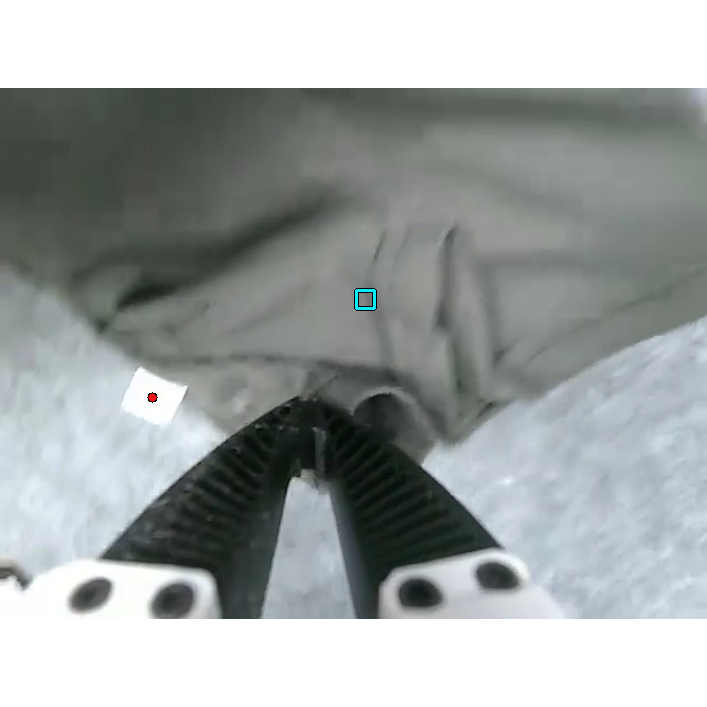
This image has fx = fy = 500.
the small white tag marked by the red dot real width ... 1.8cm
